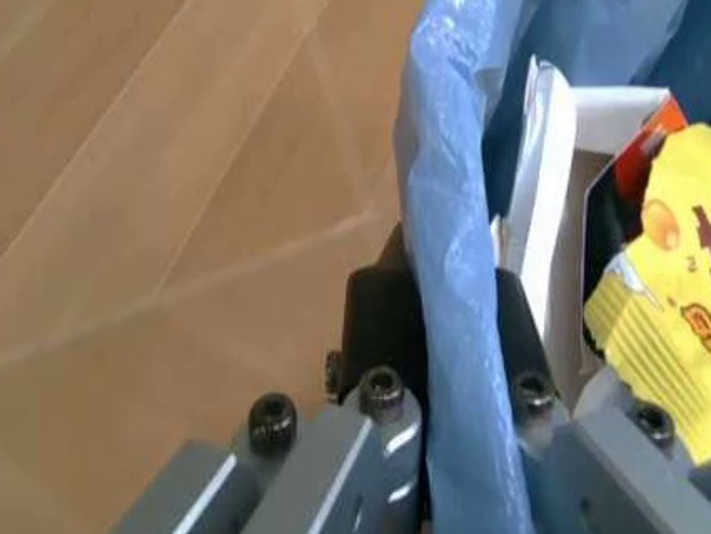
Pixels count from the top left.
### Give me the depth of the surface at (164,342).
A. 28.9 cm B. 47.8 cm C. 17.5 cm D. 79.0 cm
B

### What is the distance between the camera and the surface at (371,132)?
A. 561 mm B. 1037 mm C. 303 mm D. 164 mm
A

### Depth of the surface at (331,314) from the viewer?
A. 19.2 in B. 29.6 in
A

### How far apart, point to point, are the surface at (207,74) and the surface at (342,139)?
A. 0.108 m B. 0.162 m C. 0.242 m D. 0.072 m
B

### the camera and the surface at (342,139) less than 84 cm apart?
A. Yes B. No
A

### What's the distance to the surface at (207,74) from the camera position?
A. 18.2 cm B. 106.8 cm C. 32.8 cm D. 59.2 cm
D

